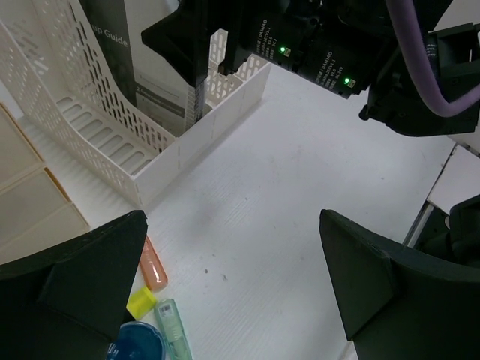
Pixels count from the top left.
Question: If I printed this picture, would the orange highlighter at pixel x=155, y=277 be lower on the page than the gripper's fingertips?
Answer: Yes.

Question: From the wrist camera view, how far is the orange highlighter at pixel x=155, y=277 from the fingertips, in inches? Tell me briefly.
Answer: Distance is 10.7 inches.

